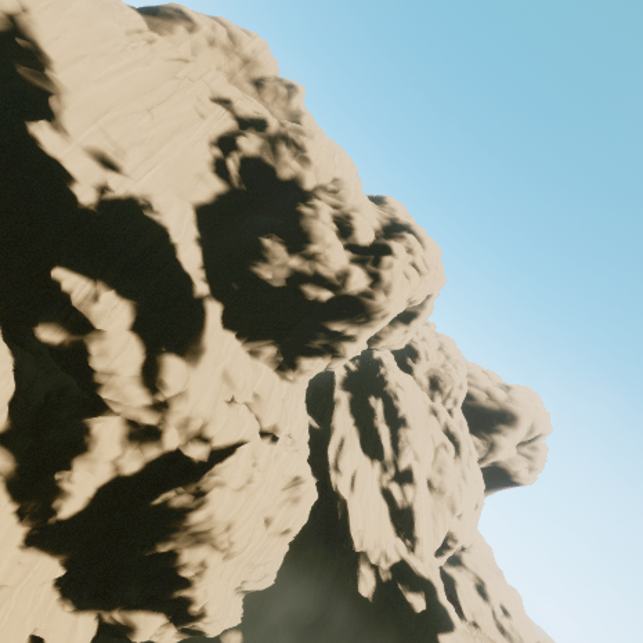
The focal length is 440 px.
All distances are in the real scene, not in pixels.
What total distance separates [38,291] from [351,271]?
66.2 ft

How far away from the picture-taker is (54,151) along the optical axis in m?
24.6

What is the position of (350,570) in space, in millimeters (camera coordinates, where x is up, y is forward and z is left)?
(-22419, 41391, -2547)

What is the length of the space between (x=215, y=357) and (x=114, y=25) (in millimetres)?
23177

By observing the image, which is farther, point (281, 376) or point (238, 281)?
point (281, 376)

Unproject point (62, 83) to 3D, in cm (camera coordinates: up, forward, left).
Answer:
(1376, 2419, 1492)

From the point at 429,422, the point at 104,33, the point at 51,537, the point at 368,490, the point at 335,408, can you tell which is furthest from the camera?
the point at 429,422

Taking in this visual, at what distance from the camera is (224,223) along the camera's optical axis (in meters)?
31.7

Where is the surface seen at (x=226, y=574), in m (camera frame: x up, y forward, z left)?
(-18.70, 33.49, 7.15)

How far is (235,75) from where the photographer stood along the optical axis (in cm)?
3770

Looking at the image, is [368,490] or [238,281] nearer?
[238,281]

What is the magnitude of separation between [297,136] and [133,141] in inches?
544

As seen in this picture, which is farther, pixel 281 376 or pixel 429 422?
pixel 429 422

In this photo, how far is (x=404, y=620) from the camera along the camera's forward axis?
135ft

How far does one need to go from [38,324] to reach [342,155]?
43.0 m

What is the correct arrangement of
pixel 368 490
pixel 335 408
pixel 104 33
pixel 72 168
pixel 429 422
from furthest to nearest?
pixel 429 422 → pixel 335 408 → pixel 368 490 → pixel 104 33 → pixel 72 168

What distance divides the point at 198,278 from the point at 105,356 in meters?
7.15

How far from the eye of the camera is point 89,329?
25.3 metres

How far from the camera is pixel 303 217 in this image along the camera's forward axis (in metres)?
32.1

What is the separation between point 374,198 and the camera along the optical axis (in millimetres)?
42123

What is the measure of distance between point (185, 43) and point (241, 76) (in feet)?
17.1

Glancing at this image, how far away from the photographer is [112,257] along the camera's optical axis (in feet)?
89.0

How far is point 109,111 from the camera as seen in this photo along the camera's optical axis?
1034 inches
